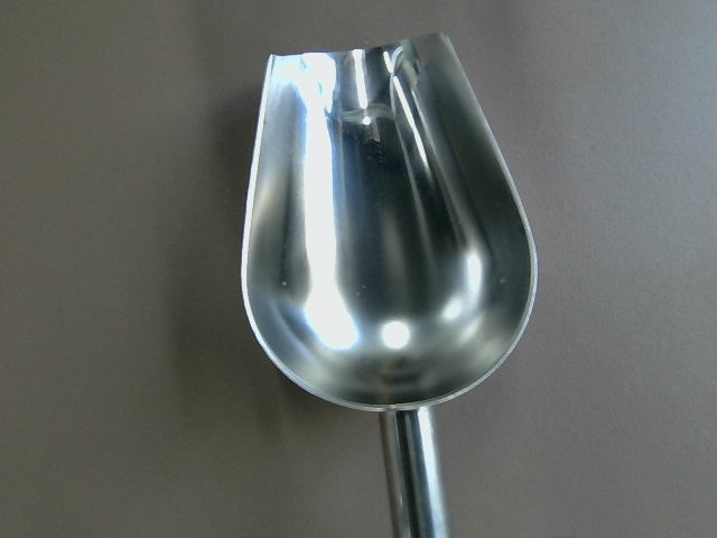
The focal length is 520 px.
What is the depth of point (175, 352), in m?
0.21
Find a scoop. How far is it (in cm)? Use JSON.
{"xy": [417, 311], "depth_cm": 18.5}
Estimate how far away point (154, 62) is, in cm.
22.1
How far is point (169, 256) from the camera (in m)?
0.21
